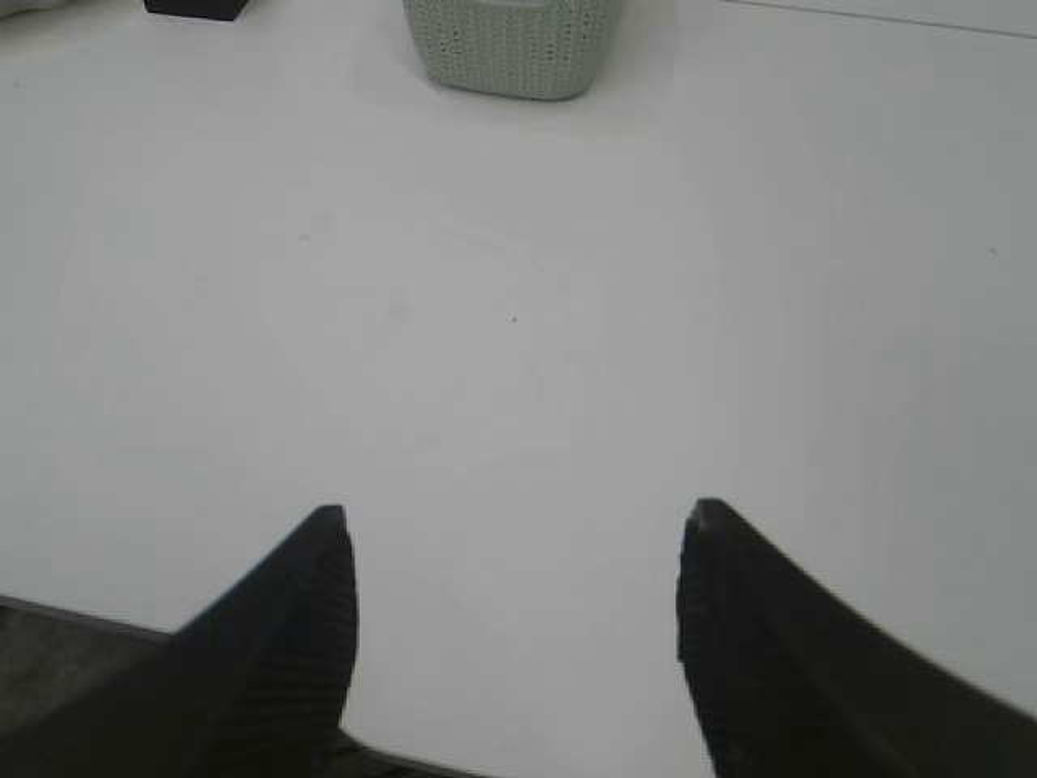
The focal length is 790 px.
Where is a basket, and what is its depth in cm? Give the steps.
Location: (511, 38)
Endpoints: (417, 51), (608, 51)
Span in pixels = 608 - 417 = 191 px
True span ≈ 13.1 cm
Distance = focal length × true span / span in pixels = 790 × 13.1 / 191 = 54.2 cm
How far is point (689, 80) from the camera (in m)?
0.578
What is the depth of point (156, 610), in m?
0.338
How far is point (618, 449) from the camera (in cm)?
38.9
